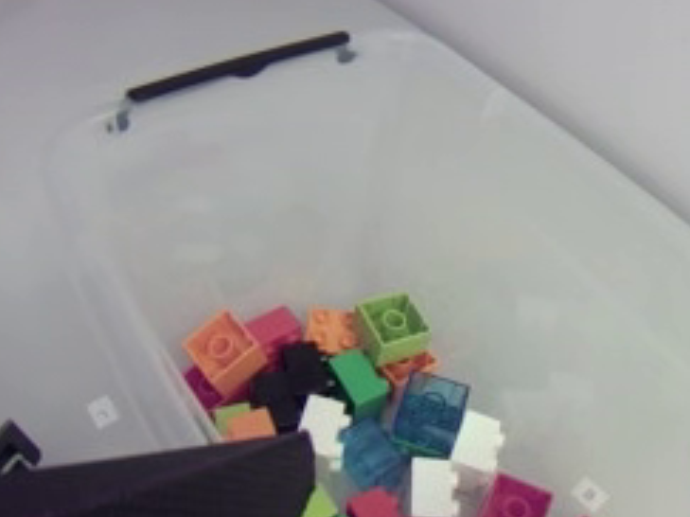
Q: please estimate depth for point (455,433)
[mm] Return JSON.
A: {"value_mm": 310}
Q: Quick one: depth of point (435,274)? [mm] Return JSON.
A: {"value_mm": 334}
Q: How far is point (288,311) from where the picture was taken? [mm] Return JSON.
A: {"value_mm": 366}
Q: Compare point (654,186) with point (89,18): which one is closer to the camera? Return JSON.
A: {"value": "point (654,186)"}
Q: Tell me the distance from the viewpoint to point (643,171). [mm] Return JSON.
A: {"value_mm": 531}
Q: Depth of point (160,274) from the viewer? [mm] Return JSON.
A: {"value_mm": 303}
